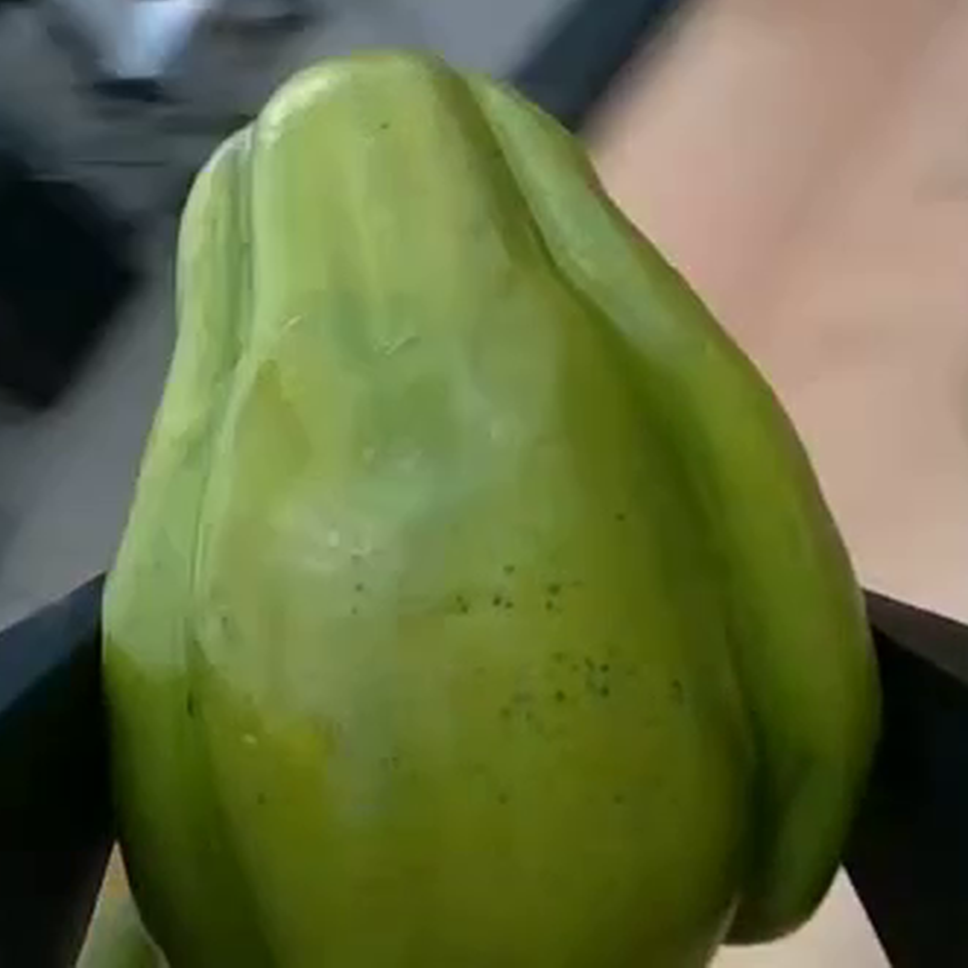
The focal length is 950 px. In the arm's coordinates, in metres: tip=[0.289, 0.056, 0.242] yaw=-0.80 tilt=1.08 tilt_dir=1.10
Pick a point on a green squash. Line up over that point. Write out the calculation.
Green squash: pixel (484, 548)
Where the gripper would land: (446, 617)
Error right in the image ≈ 0.021 m
Error up in the image ≈ -0.016 m, after correcting for the viewing angle (in raw pixels, the point is above the landing spot)
Image right, in the arm's axes = (cos(yaw), sin(yaw)) = (cos(-0.80), sin(-0.80)) = (0.697, -0.717)
Image up, in the arm's axes = (-sin(yaw), cos(yaw)) = (0.717, 0.697)
Move = error right × image right + error up × image up = 0.021 × (0.697, -0.717) + (-0.016) × (0.717, 0.697) = (0.003, -0.026) m
Goal = tip + move = (0.289, 0.056) + (0.003, -0.026) = (0.292, 0.030) m
Distance to move = √(0.003² + (-0.026)²) = 0.026 m
Lined up before the move (within 0.02 m)? 0.026 ≥ 0.02, so no
